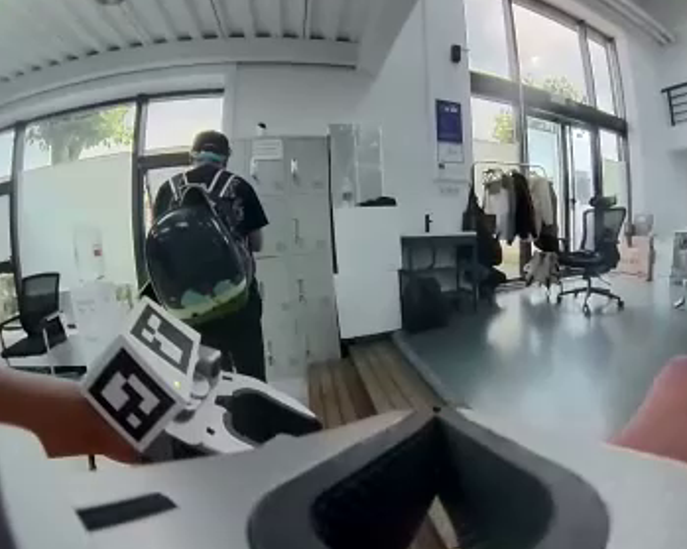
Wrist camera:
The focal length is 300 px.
**Tell me the distance from the viewpoint to point (530, 286).**
3.28m

**Compute the depth of point (260, 262) in camera coordinates.**
2.34m

**From the camera, how far is point (518, 266)?**
3.41m

